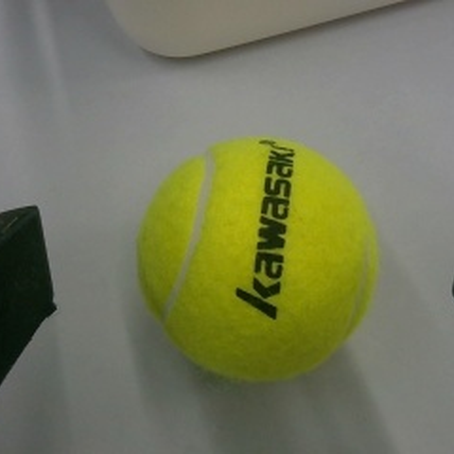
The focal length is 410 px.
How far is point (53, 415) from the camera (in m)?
0.130
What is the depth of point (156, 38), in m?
0.187
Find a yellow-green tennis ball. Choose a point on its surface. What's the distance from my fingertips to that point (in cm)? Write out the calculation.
Where the fingertips would meet: pixel (255, 250), depth ≈ 11.2 cm
Yellow-green tennis ball: pixel (258, 252), depth ≈ 8.8 cm
Forward = object depth − fingertip depth = 8.8 − 11.2 = -2.4 cm
Right of the fingertips ≈ -0.1 cm
Down from the fingertips ≈ -0.1 cm
Straight-line distance = √(forward² + right² + down²) = √((-2.4)² + (-0.1)² + (-0.1)²) = 2.4 cm
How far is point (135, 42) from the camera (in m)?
0.195
